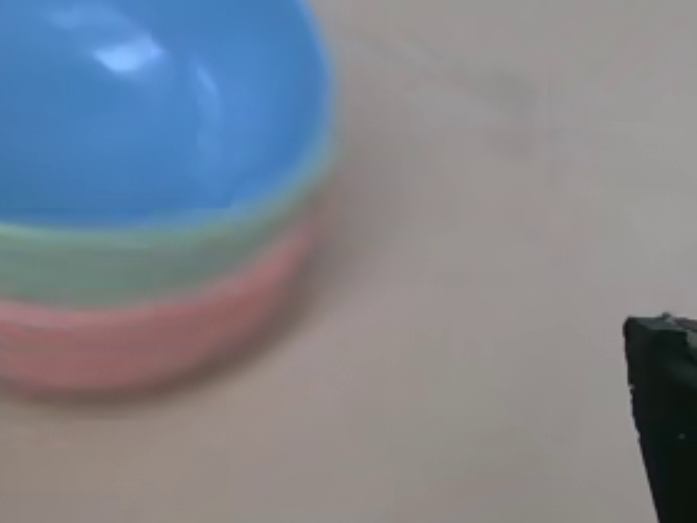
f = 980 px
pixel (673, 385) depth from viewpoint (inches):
3.7
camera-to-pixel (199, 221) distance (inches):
8.4
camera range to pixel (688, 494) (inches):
3.6
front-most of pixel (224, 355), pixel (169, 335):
pixel (169, 335)
